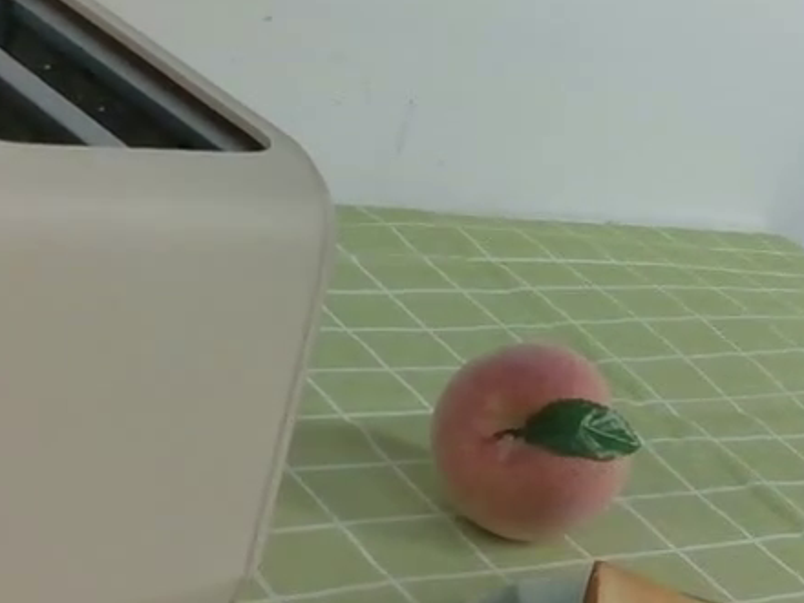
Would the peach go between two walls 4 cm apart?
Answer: nope
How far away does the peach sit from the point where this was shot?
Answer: 62.2 cm
